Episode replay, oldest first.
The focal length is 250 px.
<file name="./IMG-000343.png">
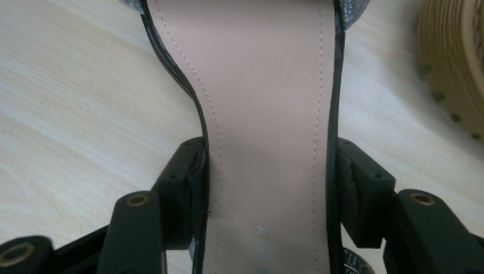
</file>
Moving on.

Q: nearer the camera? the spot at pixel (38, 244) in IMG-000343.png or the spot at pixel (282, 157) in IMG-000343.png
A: the spot at pixel (38, 244) in IMG-000343.png
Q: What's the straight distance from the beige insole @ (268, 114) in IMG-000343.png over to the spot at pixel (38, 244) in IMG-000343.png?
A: 7.0 cm
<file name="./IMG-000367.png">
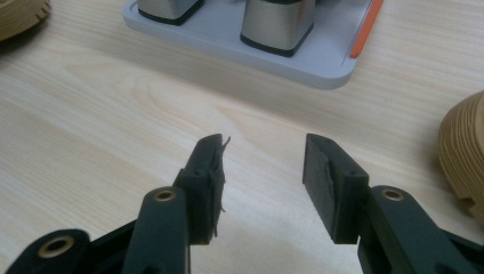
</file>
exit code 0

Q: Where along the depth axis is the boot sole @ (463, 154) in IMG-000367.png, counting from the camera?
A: 12.7 cm
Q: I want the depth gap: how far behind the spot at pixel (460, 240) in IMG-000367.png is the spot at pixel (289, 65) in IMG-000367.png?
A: 13.8 cm
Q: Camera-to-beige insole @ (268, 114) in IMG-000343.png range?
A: 8.5 cm
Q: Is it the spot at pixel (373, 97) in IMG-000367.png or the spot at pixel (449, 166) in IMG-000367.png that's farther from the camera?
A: the spot at pixel (373, 97) in IMG-000367.png
